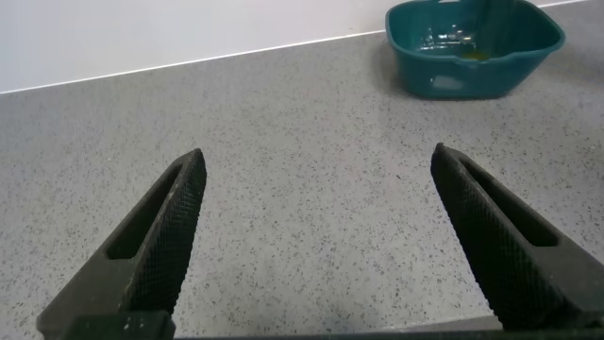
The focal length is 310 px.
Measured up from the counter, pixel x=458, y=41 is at 19 millimetres.
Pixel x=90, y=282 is 207 millimetres above the counter.
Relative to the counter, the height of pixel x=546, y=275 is 198 millimetres.
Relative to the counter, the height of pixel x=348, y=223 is 0 millimetres.
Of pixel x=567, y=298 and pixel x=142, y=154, pixel x=567, y=298 is higher.
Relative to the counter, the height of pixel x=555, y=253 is 196 millimetres.
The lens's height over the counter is 268 millimetres.
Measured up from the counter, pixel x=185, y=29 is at 68 millimetres.
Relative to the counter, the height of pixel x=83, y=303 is 208 millimetres.
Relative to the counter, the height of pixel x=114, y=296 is 207 millimetres.
